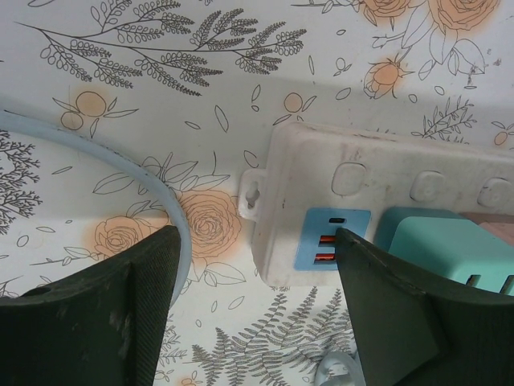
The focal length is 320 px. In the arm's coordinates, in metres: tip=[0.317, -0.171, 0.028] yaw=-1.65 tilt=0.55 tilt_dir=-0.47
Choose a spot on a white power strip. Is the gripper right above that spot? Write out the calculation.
White power strip: pixel (320, 166)
Where the gripper would land: (248, 216)
Gap right in the picture ≈ 0.026 m
Gap up in the picture ≈ 0.033 m
Picture right, in the arm's axes = (cos(yaw), sin(yaw)) = (cos(-1.65), sin(-1.65)) = (-0.079, -0.997)
Picture up, in the arm's axes = (-sin(yaw), cos(yaw)) = (0.997, -0.079)
Move = gap right × picture right + gap up × picture up = 0.026 × (-0.079, -0.997) + 0.033 × (0.997, -0.079) = (0.031, -0.029) m
New position = tip + move = (0.317, -0.171) + (0.031, -0.029) = (0.348, -0.200) m
Length of the move = √(0.031² + (-0.029)²) = 0.042 m
Lined up (within 0.02 m)? 0.042 ≥ 0.02, so no
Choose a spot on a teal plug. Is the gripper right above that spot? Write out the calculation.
Teal plug: pixel (438, 240)
Where the gripper would land: (248, 216)
Gap right in the picture ≈ 0.066 m
Gap up in the picture ≈ 0.008 m (measured in the arm's xy plane; from this camera angle, the point appears below the landing spot)
Picture right, in the arm's axes = (cos(yaw), sin(yaw)) = (cos(-1.65), sin(-1.65)) = (-0.079, -0.997)
Picture up, in the arm's axes = (-sin(yaw), cos(yaw)) = (0.997, -0.079)
Move = gap right × picture right + gap up × picture up = 0.066 × (-0.079, -0.997) + 0.008 × (0.997, -0.079) = (0.003, -0.066) m
New position = tip + move = (0.317, -0.171) + (0.003, -0.066) = (0.320, -0.237) m
Length of the move = √(0.003² + (-0.066)²) = 0.066 m
Lined up (within 0.02 m)? 0.066 ≥ 0.02, so no
